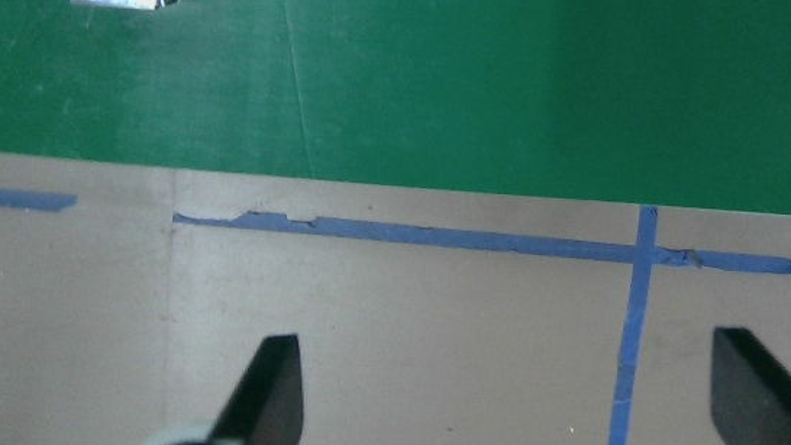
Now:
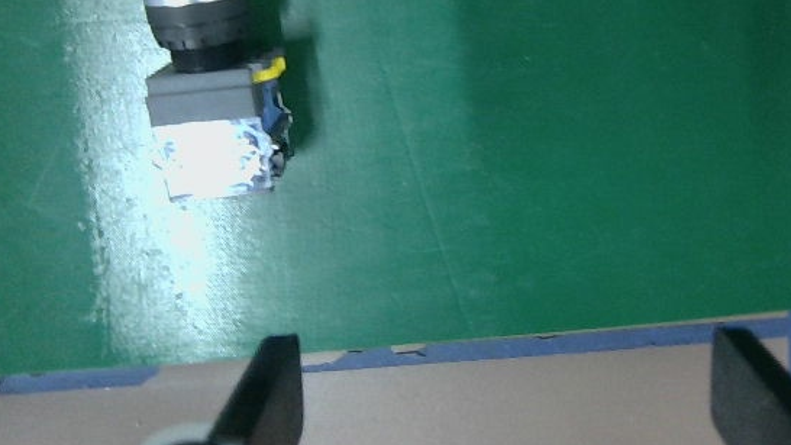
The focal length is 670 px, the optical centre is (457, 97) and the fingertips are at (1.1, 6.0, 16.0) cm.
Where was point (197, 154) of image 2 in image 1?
out of view
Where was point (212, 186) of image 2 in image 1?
out of view
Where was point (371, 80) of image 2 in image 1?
out of view
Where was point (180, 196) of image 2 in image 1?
[79, 0]
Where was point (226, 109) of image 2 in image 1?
out of view
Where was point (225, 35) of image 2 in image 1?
out of view
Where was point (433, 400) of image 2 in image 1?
[316, 269]
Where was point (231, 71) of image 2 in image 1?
out of view
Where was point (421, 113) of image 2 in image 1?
out of view
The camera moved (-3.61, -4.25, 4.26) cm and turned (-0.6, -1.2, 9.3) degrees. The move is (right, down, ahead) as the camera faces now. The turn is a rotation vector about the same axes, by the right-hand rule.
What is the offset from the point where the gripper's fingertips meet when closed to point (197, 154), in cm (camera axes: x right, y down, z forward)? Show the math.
In image 1: out of view, so can't triangulate
Estimated depth ≈ 20.6 cm
Right of the camera = (x - centre x) * depth / focal length = (197 - 457) * 20.6 / 670 = -8.0 cm
Down from the camera = (y - centre y) * depth / focal length = (154 - 97) * 20.6 / 670 = 1.8 cm
From the fingertips = (right, down, depth) - fingertips = (-8.0, 1.8, 20.6) - (1.1, 6.0, 16.0) = (-9.1, -4.2, 4.6) cm
Between the fingers? no
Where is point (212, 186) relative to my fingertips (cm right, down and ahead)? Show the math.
In image 1: out of view, so can't triangulate
Estimated depth ≈ 20.8 cm
Right of the camera = (x - centre x) * depth / focal length = (212 - 457) * 20.8 / 670 = -7.6 cm
Down from the camera = (y - centre y) * depth / focal length = (186 - 97) * 20.8 / 670 = 2.8 cm
From the fingertips = (right, down, depth) - fingertips = (-7.6, 2.8, 20.8) - (1.1, 6.0, 16.0) = (-8.7, -3.2, 4.8) cm
Between the fingers? no
